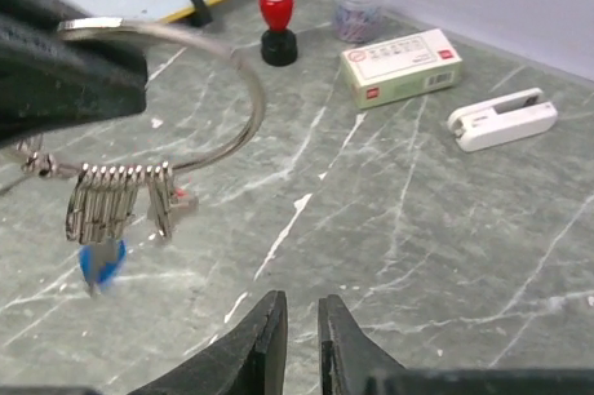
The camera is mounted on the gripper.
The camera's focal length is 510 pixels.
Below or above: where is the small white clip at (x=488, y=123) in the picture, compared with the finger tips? above
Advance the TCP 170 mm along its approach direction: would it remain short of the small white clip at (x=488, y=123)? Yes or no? yes
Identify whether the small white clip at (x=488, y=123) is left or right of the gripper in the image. right
